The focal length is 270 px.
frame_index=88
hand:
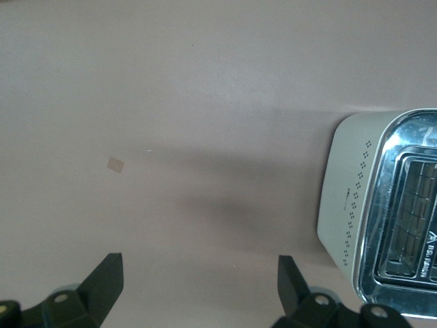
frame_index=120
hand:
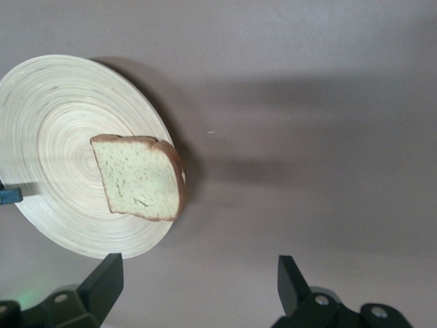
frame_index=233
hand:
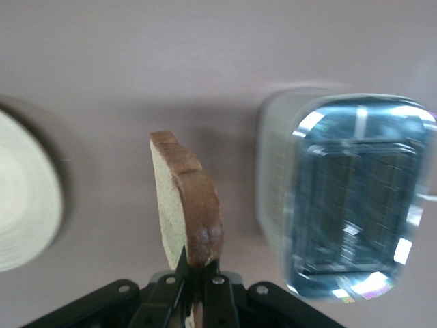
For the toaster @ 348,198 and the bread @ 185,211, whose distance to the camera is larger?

the toaster

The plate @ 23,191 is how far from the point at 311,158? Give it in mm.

~460 mm

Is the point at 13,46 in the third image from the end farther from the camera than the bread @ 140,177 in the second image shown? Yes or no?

yes

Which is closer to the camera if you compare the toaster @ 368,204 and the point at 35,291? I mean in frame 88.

the toaster @ 368,204

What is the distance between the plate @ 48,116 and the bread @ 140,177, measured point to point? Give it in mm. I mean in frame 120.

~174 mm

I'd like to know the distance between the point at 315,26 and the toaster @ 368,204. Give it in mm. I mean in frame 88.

~309 mm

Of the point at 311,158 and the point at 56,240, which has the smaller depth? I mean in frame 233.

the point at 311,158

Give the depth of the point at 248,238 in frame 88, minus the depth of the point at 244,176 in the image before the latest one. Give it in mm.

156 mm

